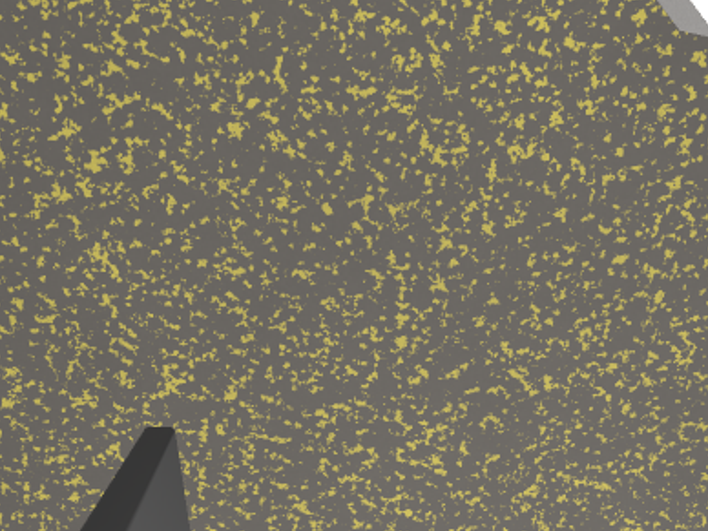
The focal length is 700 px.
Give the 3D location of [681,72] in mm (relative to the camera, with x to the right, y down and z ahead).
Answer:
(53, -31, 110)

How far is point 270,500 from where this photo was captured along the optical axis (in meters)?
0.146

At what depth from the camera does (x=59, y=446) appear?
0.463 feet

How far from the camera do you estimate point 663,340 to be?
0.130 metres

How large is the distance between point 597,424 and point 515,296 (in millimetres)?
34

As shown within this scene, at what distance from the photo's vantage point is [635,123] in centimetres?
11.3

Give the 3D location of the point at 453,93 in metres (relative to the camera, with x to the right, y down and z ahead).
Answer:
(0.016, -0.028, 0.112)

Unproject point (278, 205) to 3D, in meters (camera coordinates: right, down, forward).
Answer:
(-0.013, -0.010, 0.120)

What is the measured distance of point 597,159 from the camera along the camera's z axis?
116 mm

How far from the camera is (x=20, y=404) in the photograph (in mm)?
137

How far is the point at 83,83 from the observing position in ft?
0.369

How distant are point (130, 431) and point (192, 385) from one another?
16 mm

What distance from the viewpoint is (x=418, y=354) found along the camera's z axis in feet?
0.433

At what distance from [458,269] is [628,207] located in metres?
0.031

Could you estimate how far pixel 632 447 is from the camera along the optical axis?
0.140m
